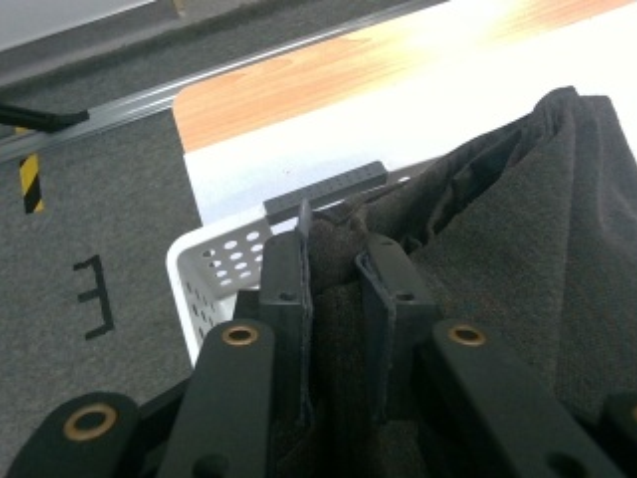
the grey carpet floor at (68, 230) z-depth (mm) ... 1090
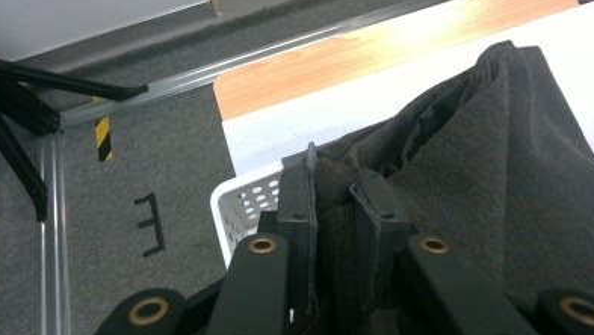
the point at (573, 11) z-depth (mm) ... 430
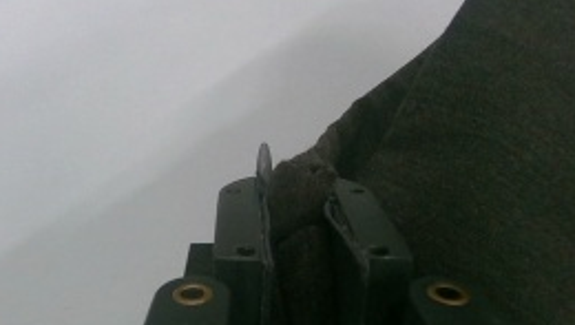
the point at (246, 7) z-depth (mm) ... 231
